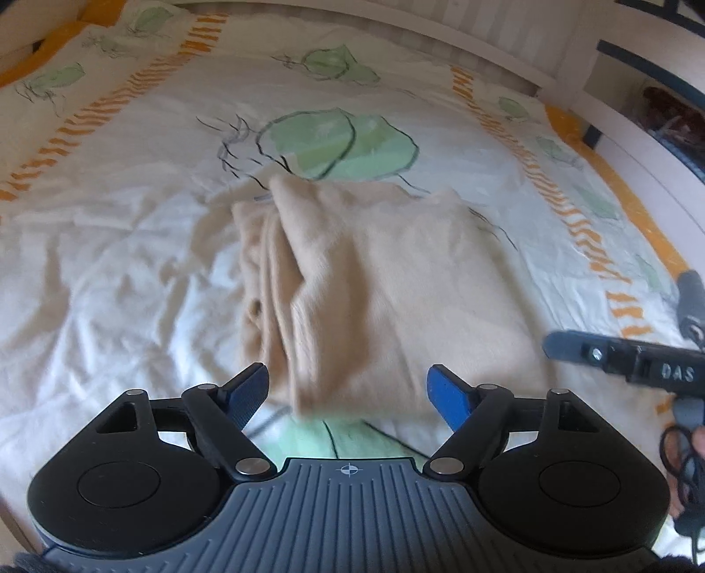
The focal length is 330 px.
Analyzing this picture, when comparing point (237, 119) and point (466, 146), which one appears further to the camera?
point (466, 146)

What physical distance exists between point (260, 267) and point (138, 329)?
92mm

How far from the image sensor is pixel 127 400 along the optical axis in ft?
0.257

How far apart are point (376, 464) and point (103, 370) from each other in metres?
0.176

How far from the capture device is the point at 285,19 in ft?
2.279

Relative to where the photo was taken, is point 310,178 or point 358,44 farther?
point 358,44

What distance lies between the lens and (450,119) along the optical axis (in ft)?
2.056

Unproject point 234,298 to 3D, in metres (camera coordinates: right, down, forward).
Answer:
(-0.077, 0.003, 0.214)

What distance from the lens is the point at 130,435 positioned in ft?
0.202

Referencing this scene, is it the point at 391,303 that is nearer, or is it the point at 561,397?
the point at 561,397

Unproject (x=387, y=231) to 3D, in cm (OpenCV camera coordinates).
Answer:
(2.9, -4.7, 23.9)

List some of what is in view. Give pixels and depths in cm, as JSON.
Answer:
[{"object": "white bed cover", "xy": [110, 247], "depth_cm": 21.0}, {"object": "folded beige garment", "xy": [379, 281], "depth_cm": 20.4}]

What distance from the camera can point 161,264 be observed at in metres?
0.213

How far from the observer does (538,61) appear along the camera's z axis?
906mm

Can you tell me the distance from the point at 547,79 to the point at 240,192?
1358 mm

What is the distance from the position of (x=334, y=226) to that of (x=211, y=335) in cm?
11.0

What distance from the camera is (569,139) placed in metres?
0.862

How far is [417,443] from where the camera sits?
0.551 feet
